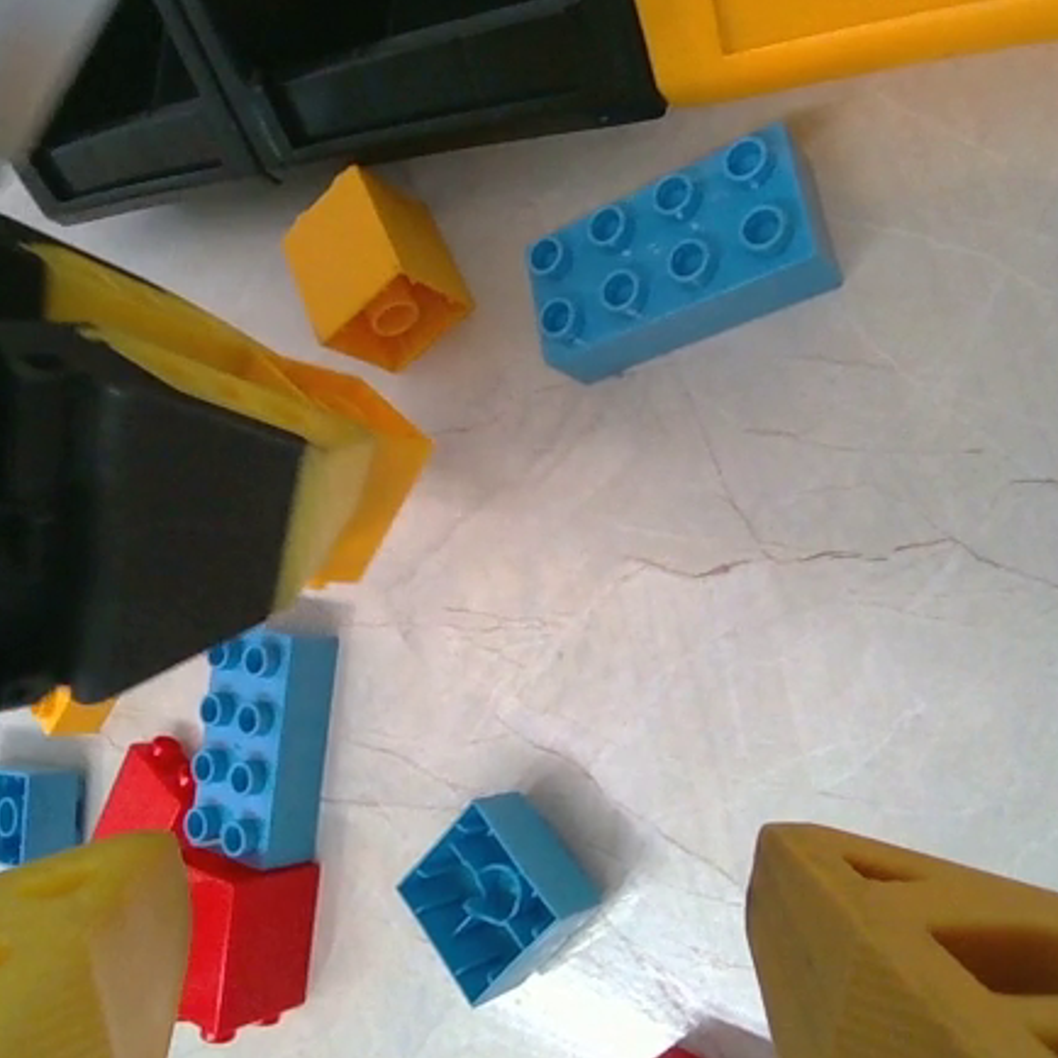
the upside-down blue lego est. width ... 3.8cm
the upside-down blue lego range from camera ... 22.0cm
